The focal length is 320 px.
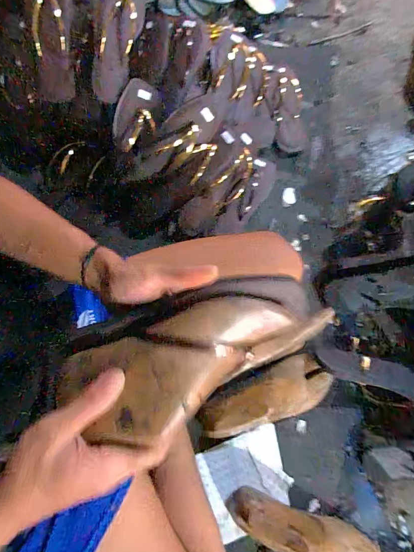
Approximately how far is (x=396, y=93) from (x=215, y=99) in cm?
48.4

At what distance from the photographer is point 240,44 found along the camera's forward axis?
0.605 meters

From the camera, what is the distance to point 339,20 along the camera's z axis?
2.725 ft

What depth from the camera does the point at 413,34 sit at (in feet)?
2.694

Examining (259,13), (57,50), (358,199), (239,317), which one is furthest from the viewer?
(259,13)

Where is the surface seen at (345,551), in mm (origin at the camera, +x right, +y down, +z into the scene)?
(191, 384, 538)

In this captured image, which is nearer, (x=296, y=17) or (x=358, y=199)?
(x=358, y=199)

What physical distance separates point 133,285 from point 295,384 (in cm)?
39.3

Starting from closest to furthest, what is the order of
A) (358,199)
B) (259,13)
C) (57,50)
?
(57,50)
(358,199)
(259,13)

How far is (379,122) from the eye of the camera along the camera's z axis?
757mm

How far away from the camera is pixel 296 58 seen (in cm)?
78.9

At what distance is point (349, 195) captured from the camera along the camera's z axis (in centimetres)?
71.1

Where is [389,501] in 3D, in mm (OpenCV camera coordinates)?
(288, 355, 605)

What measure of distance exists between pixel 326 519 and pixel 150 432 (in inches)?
16.92

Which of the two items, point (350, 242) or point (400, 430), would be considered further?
point (350, 242)

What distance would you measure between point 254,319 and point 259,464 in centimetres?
39.7

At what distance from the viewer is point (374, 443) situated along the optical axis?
1.951ft

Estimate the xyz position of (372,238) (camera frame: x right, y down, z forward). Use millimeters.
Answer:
(319, -85, 651)

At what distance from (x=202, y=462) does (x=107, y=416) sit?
366mm

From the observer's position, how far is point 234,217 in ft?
2.162

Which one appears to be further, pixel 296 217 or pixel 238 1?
pixel 238 1

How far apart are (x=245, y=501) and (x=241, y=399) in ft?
0.480

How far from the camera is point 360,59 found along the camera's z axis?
0.792 meters
